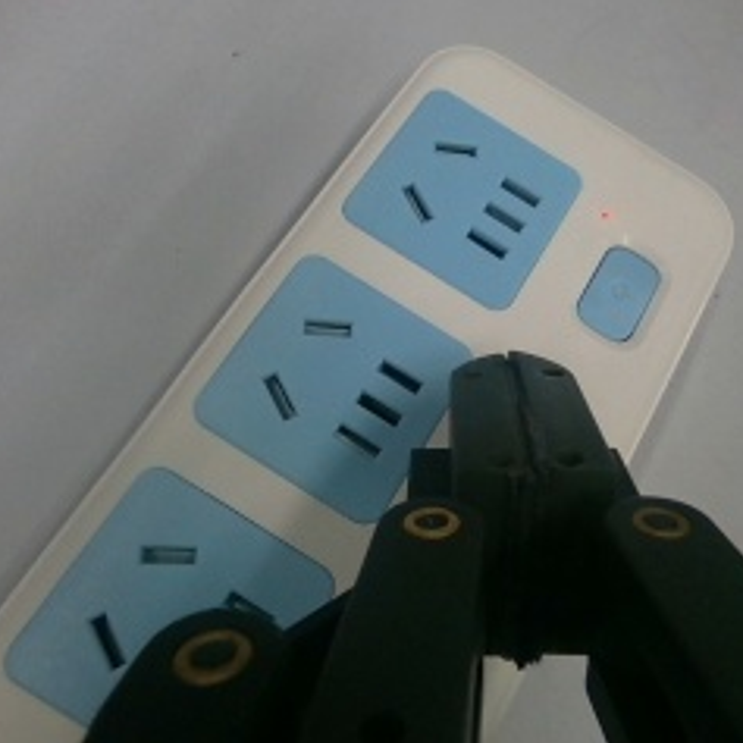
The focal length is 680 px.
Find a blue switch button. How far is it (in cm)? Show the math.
Location: (619, 293)
Edges: (594, 279), (645, 309)
Apparent size = √((645 - 594)² + (309 - 279)²) = 59 px
True size ≈ 1.1 cm
Depth = focal length · true size / apparent size = 680 · 1.1 / 59 = 12.7 cm
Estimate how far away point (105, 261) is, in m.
0.138
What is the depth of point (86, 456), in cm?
12.7
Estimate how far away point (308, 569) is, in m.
0.101
